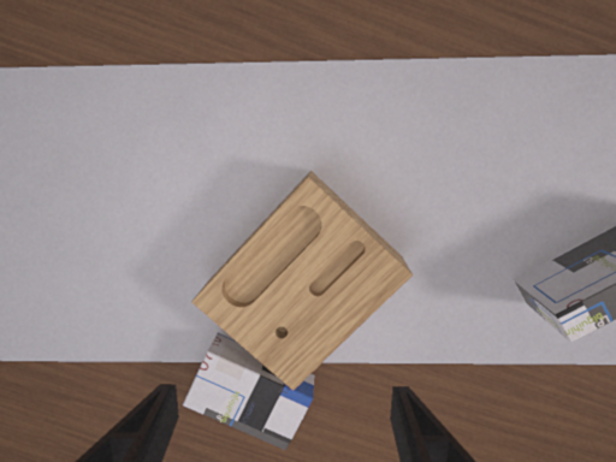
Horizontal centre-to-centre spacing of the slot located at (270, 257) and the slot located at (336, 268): 2 inches
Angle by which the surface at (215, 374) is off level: 0°
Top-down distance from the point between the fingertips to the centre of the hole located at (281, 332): 3 inches
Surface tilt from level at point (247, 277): 0°
